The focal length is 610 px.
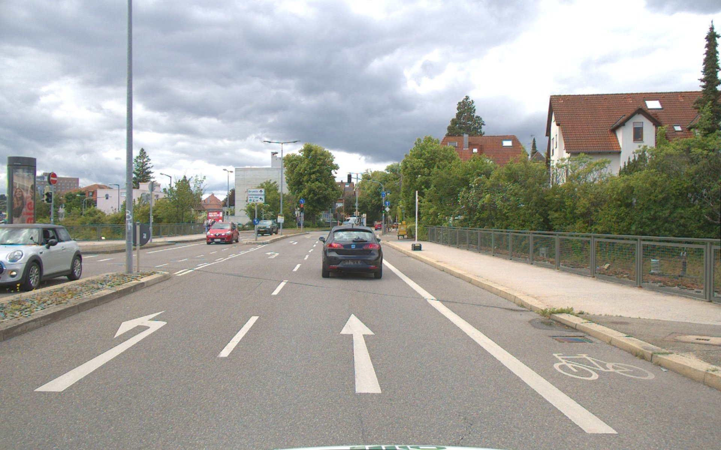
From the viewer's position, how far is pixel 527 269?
715 inches

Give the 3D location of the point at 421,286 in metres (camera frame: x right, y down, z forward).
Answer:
(1.35, 1.54, 14.96)

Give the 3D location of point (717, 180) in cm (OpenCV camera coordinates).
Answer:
(1873, -205, 3236)

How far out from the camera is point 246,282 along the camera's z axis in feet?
50.1

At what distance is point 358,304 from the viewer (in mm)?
11512

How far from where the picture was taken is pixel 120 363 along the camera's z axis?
6481 millimetres

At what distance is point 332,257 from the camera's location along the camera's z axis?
1635 cm

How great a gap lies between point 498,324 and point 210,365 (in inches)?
190

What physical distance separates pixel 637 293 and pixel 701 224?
2531 cm

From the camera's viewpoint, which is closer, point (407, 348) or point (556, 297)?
point (407, 348)

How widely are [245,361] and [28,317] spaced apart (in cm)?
391

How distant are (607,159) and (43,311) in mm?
34152

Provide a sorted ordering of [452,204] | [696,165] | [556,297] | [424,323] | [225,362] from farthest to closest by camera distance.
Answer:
[452,204]
[696,165]
[556,297]
[424,323]
[225,362]

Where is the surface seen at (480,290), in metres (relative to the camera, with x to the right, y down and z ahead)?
(2.73, 1.57, 14.52)

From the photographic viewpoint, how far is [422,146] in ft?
162

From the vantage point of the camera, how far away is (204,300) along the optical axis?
11690mm

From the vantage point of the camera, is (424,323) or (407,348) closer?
(407,348)

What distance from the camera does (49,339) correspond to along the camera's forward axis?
775 cm

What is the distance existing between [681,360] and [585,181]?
105ft

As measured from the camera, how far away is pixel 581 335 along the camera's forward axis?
8.66 m

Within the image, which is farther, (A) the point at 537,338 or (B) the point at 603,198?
(B) the point at 603,198

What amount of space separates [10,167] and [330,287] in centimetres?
2761

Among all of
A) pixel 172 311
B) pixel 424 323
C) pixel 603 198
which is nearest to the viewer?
pixel 424 323
